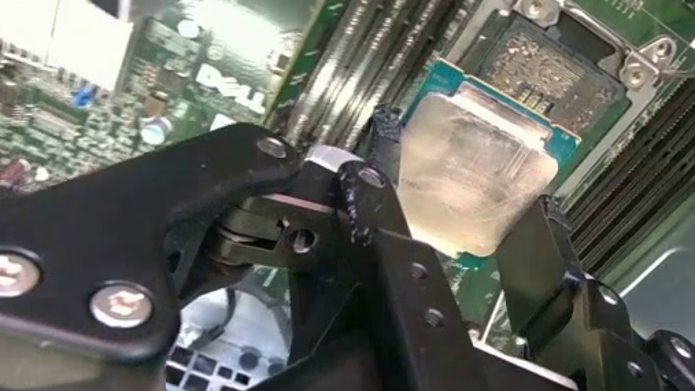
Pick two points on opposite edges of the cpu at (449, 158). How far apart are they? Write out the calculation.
Real size ≈ 4.0 cm
Opposite edges: (401, 131), (527, 204)
Apparent size = √((527 − 401)² + (204 − 131)²) = 146 px
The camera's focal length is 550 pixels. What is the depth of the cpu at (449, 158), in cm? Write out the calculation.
Distance from the camera = focal length × real size ÷ apparent size = 550 × 4.0 ÷ 146 = 15.1 cm
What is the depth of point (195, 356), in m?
0.291
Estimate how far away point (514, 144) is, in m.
0.140
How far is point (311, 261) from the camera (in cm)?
10.8
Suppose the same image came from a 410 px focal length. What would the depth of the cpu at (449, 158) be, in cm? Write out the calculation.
Distance from the camera = focal length × real size ÷ apparent size = 410 × 4.0 ÷ 146 = 11.2 cm
